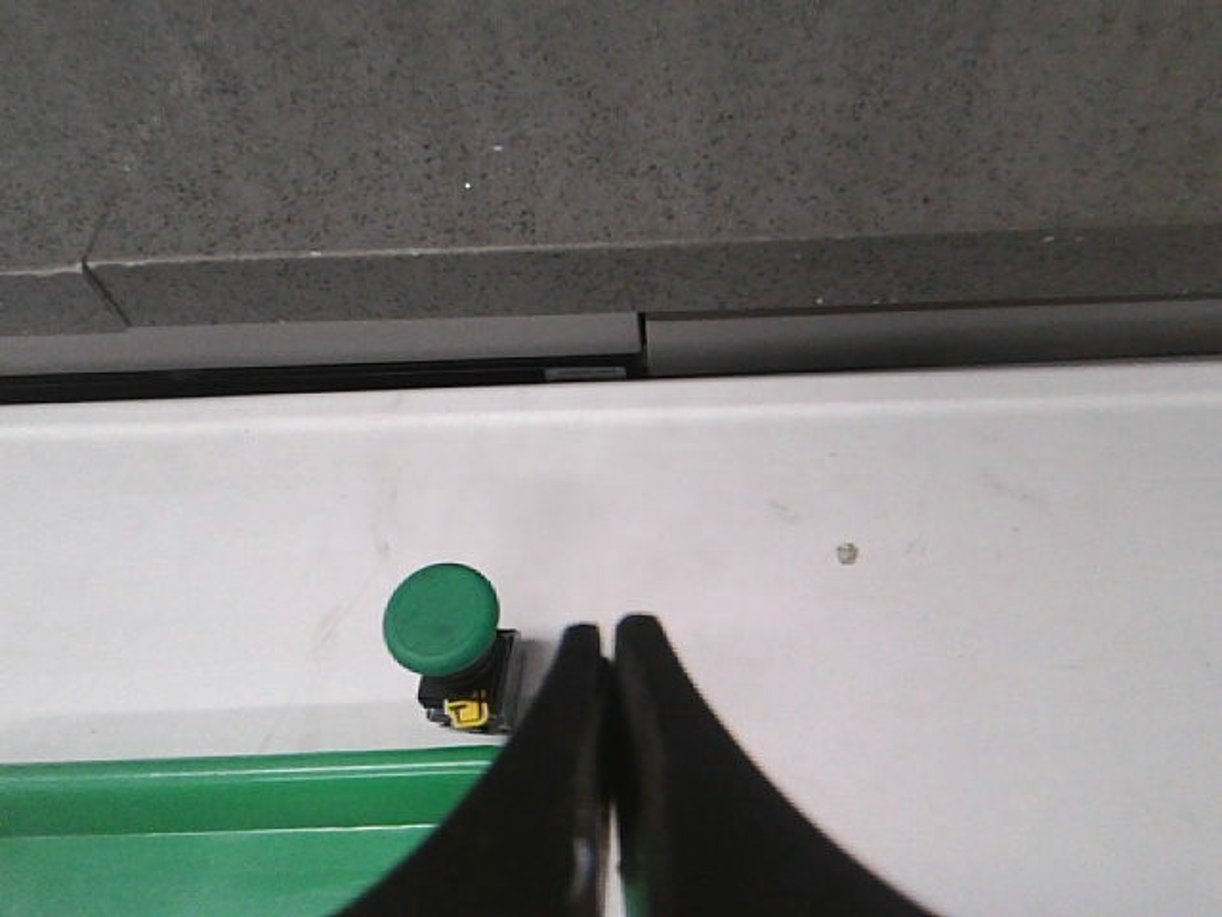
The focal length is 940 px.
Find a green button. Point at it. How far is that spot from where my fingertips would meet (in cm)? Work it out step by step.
Where the fingertips would meet: pixel (628, 694), depth ≈ 11.7 cm
Green button: pixel (443, 612), depth ≈ 30.4 cm
Ahead = object depth - fingertip depth = 30.4 - 11.7 = 18.7 cm
Right of the fingertips ≈ -5.5 cm
Down from the fingertips ≈ 2.5 cm
Total distance = sqrt(ahead^2 + right^2 + down^2) = sqrt(18.7^2 + (-5.5)^2 + 2.5^2) = 19.7 cm
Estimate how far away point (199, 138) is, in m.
0.420
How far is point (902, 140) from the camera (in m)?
0.387
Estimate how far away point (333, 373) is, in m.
0.459
